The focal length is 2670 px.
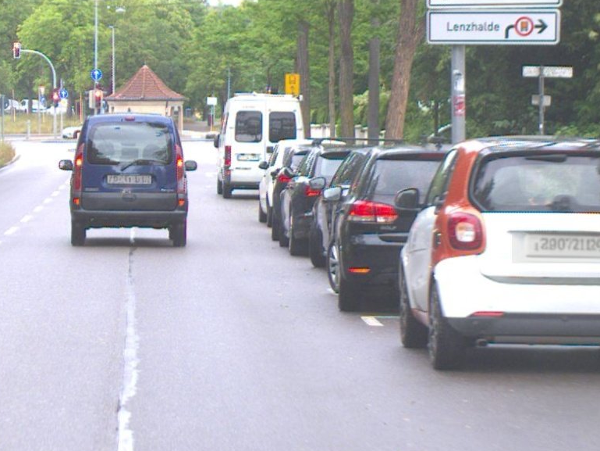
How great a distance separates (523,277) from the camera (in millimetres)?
17452

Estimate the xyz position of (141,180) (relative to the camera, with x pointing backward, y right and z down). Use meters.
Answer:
(-35.71, -2.11, -0.60)

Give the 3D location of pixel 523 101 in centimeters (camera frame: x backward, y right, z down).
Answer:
(-6444, 533, -296)

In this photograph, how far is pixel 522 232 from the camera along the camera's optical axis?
17.4 meters

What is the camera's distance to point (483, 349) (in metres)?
17.5

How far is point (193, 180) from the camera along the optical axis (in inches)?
1417

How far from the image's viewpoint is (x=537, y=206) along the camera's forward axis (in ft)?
57.3

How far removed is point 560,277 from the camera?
686 inches

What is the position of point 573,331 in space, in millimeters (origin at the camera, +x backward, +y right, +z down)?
(-17343, 1759, 679)

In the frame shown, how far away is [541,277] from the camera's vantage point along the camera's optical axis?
17.4 m

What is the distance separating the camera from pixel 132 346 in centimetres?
1895

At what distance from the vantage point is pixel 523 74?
202 ft
